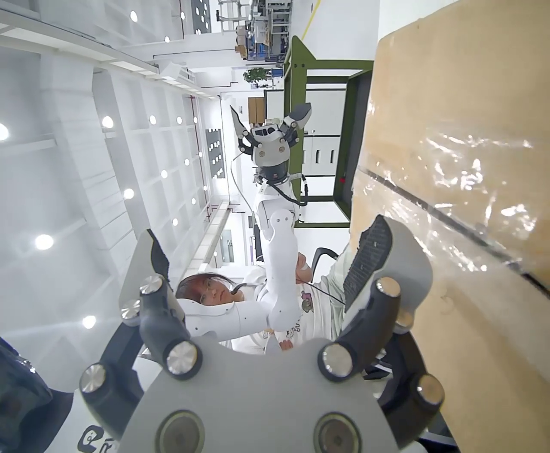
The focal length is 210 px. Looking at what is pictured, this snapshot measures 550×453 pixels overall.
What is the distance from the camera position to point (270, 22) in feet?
14.008

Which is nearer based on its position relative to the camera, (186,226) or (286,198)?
(286,198)

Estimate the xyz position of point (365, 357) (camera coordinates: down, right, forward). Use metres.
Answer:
(0.042, 0.029, 0.059)

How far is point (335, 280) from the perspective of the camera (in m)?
0.791

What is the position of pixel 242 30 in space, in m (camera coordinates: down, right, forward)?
(-4.368, -0.605, 4.516)

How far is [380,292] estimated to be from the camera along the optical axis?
71 mm

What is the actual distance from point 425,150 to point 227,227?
252.06 inches

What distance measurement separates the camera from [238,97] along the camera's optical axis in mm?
5926

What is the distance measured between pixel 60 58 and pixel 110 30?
110.7 cm

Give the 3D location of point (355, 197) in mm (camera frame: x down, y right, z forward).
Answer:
(-27, 109, 255)

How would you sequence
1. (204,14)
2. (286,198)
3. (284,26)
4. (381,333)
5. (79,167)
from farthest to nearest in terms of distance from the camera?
(204,14) > (284,26) > (79,167) > (286,198) > (381,333)

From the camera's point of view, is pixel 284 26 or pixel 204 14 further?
pixel 204 14

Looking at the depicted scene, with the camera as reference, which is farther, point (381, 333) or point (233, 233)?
point (233, 233)

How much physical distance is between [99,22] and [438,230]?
5.974 metres

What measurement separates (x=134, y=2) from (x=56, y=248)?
5.365m

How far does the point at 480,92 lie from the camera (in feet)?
0.294

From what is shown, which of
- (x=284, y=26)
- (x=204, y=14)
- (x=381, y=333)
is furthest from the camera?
(x=204, y=14)

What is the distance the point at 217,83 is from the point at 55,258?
19.039 ft

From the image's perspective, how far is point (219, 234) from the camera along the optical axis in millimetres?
6305

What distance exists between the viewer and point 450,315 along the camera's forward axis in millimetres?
122

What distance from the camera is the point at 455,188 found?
114 millimetres

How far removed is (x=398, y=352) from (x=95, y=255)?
534.0 cm

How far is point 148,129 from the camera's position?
193.09 inches
